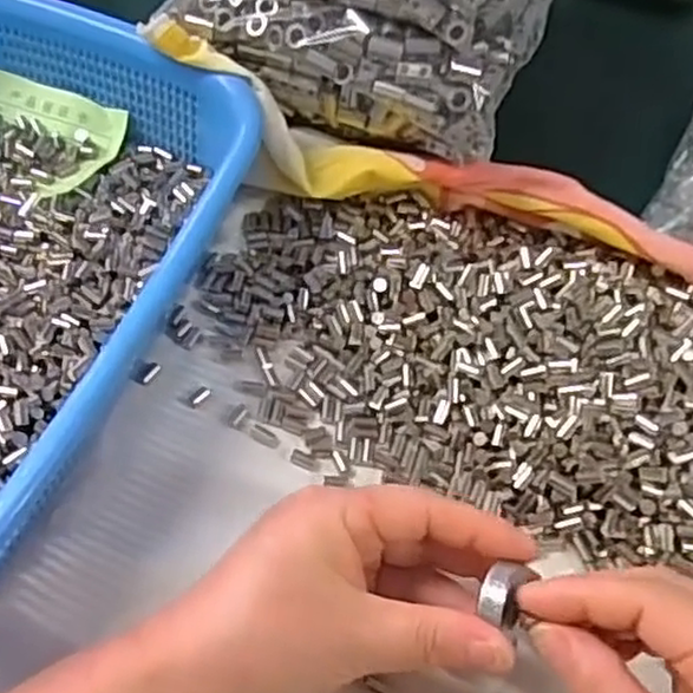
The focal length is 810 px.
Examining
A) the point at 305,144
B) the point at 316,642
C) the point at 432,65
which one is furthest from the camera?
the point at 305,144

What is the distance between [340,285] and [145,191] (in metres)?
0.11

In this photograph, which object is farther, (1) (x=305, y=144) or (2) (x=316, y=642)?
(1) (x=305, y=144)

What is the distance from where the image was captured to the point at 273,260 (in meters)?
0.40

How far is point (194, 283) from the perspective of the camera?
15.59 inches

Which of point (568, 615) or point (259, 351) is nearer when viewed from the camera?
point (568, 615)

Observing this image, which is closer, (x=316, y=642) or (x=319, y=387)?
(x=316, y=642)

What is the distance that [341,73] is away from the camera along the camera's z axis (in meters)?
0.36

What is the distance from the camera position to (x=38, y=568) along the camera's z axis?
1.041 ft

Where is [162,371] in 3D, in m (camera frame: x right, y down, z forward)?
(-0.087, 0.012, 0.372)

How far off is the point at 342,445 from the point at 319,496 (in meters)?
0.09

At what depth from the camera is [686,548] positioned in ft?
1.12

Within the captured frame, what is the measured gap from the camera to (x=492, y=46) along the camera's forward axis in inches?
14.40

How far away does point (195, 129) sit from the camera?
15.87 inches

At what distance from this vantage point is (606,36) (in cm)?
54.2

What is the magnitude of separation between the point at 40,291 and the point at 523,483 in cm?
22.6

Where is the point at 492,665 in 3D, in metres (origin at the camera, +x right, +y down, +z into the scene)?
(0.045, 0.100, 0.258)

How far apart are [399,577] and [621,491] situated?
4.26 inches

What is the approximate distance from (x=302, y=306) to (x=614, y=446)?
15.0cm

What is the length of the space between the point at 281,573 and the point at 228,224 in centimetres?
21.1

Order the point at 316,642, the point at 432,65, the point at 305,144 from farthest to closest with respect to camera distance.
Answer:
the point at 305,144, the point at 432,65, the point at 316,642

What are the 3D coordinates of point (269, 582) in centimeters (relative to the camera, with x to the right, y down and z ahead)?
(-2.6, 7.7, 26.1)

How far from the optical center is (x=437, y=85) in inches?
13.95
